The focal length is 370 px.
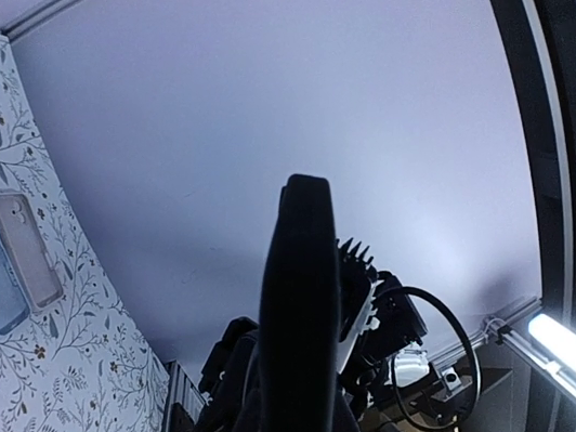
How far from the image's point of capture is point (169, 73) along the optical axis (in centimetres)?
57.6

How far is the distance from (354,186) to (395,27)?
31.8 centimetres

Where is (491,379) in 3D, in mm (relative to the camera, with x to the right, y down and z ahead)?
(476, 384, 719)

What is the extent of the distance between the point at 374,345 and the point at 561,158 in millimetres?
2185

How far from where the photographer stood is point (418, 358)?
47.1 centimetres

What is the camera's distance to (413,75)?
0.645m

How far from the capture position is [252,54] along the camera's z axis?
1.942 feet

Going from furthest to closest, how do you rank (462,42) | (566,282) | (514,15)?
(566,282) > (514,15) > (462,42)

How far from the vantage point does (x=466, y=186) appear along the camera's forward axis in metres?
0.725

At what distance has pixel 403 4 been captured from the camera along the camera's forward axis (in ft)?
1.987

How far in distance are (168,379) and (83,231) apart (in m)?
0.323

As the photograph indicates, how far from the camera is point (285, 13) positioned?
581 millimetres

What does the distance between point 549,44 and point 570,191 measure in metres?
0.880

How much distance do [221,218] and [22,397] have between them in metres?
0.447

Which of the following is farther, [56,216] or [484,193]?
[484,193]

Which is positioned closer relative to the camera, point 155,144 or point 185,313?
point 155,144

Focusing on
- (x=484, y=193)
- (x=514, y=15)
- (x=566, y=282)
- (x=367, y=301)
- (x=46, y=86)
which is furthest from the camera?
(x=566, y=282)

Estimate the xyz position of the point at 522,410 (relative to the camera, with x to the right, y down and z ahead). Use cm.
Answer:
(251.4, 209.8, 303.6)

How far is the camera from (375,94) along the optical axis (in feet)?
2.115

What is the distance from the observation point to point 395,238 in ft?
2.383

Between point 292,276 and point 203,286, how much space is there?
659 millimetres

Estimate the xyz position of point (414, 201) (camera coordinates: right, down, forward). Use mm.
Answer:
(253, -28, 713)

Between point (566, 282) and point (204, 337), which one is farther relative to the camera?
point (566, 282)
